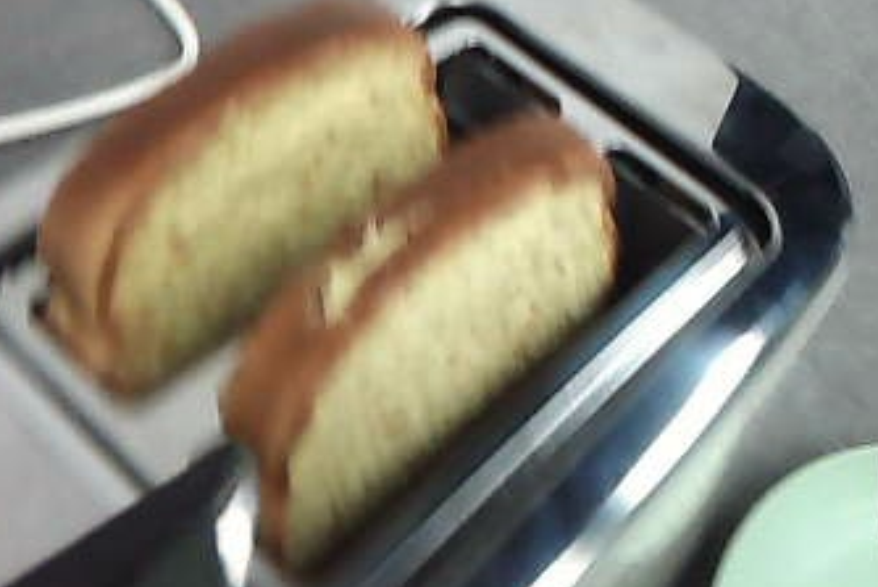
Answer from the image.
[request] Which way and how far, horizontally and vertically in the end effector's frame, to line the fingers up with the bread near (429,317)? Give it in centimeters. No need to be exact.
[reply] 3 cm to the left, 4 cm down.
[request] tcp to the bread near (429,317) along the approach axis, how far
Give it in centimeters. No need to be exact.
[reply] 11 cm.
